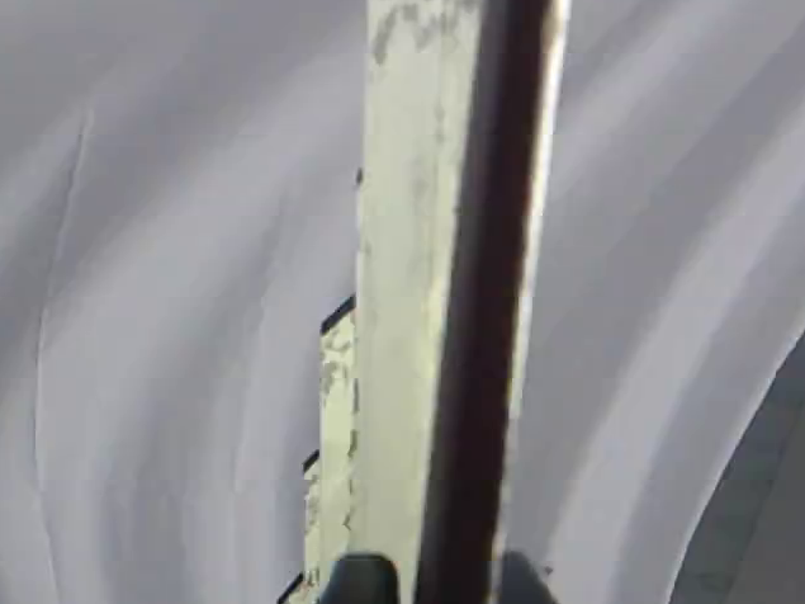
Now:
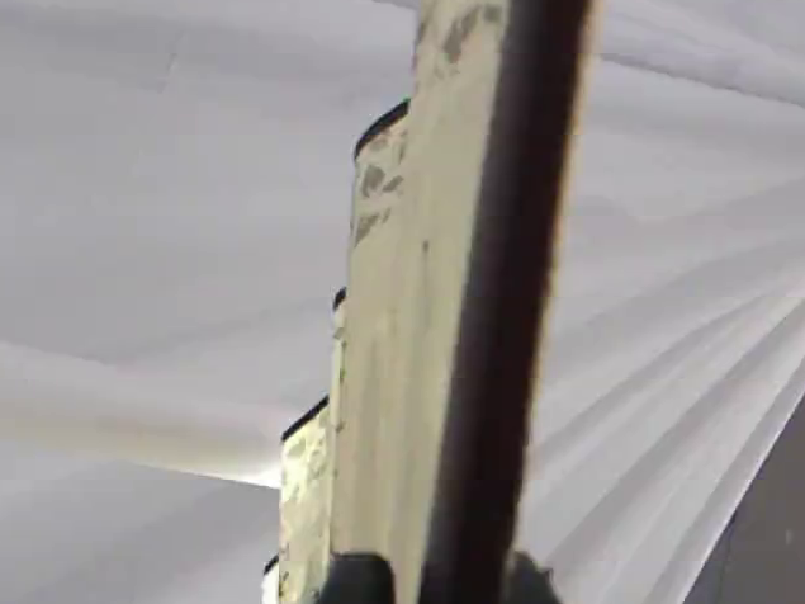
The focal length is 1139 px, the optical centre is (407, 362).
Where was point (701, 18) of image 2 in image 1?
out of view
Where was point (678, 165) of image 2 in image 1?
out of view
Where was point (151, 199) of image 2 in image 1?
out of view
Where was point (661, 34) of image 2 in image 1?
out of view
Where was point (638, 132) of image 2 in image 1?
out of view
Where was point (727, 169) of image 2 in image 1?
out of view
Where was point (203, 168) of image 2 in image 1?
out of view
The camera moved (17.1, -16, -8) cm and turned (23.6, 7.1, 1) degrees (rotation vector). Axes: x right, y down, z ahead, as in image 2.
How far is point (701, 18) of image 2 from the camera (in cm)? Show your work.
Same point in image 1: out of view, so can't triangulate
Estimated depth: about 109.1 cm
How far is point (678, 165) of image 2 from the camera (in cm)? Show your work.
Same point in image 1: out of view, so can't triangulate
Estimated depth: about 114.3 cm
